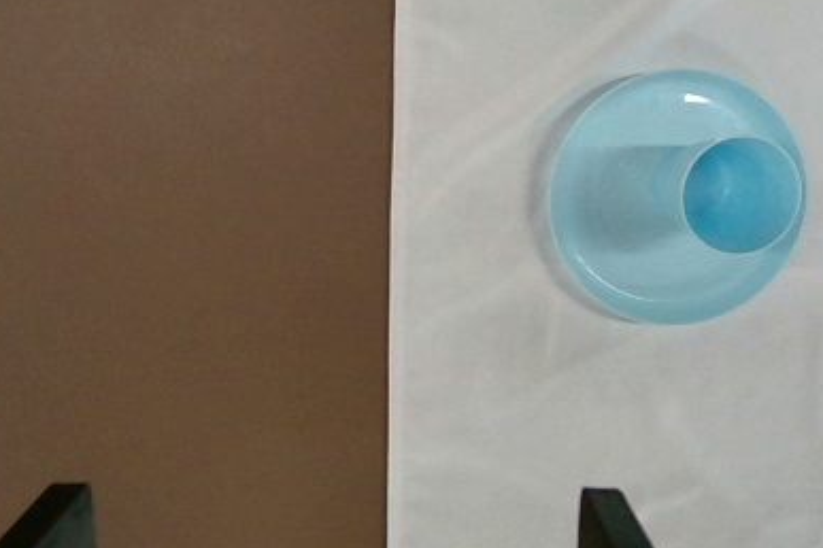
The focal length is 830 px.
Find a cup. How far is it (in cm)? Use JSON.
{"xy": [728, 192], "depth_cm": 57.9}
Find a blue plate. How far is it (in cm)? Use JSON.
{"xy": [675, 279], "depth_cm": 60.8}
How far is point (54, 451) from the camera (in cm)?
64.4
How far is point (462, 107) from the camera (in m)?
0.598
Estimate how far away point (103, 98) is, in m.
0.603
